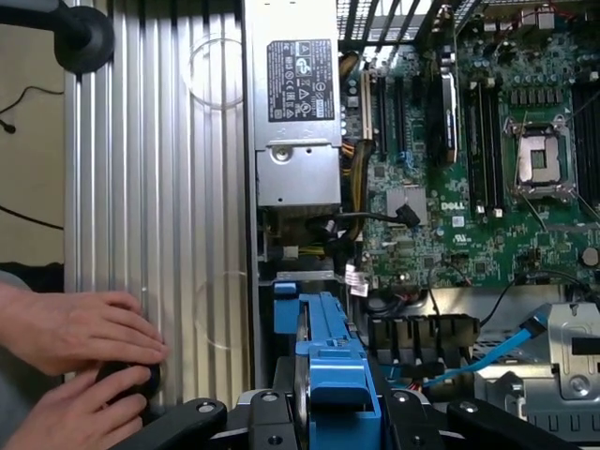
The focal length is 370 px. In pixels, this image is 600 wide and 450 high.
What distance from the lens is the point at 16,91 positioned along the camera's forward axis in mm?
1346

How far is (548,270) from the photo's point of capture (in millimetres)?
405

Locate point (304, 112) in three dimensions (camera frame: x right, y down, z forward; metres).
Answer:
(0.004, -0.090, 0.281)

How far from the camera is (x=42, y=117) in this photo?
133.9cm

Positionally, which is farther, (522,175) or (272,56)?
(522,175)

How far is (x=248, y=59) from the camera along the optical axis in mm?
282

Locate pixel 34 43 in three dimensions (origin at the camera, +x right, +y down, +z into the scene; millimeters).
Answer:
(-981, -688, 1351)

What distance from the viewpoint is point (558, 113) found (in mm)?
424

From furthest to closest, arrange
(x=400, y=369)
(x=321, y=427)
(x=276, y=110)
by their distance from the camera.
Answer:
(x=276, y=110) → (x=400, y=369) → (x=321, y=427)

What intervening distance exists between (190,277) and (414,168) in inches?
11.72

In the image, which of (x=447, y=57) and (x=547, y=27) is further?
(x=547, y=27)

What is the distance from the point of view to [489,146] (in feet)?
1.372

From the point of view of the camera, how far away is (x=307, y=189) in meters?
0.280

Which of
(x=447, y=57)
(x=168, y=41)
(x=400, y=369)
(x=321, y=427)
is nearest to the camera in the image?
(x=321, y=427)

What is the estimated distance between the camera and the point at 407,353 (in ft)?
1.124

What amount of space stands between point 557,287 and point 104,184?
56.3 cm

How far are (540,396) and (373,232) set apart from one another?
22.0cm

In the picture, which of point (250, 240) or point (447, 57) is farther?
point (447, 57)

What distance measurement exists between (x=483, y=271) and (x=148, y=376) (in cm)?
39.6

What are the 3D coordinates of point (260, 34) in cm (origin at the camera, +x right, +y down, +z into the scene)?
(-3.0, -15.2, 28.5)

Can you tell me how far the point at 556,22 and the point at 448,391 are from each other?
0.428 m

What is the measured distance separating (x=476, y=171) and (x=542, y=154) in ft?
0.281

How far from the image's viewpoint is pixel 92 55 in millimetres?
458
